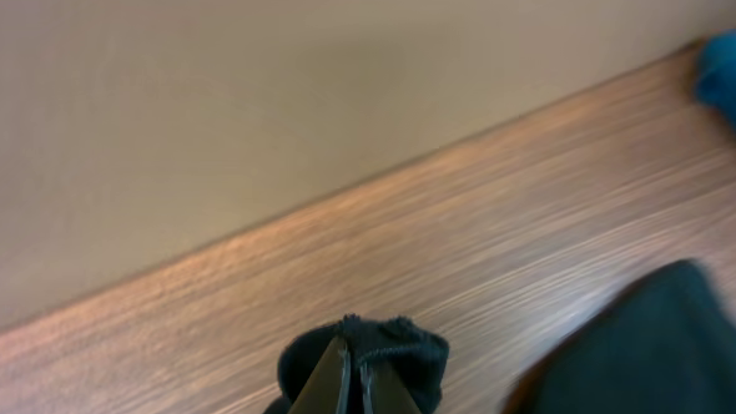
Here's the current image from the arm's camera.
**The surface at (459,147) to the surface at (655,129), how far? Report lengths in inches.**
6.7

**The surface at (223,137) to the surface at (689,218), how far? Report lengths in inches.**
12.6

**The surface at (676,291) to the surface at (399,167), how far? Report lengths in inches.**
7.8

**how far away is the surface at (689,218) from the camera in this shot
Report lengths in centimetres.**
29.3

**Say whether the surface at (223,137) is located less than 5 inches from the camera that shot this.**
no

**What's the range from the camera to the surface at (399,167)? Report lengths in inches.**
11.8

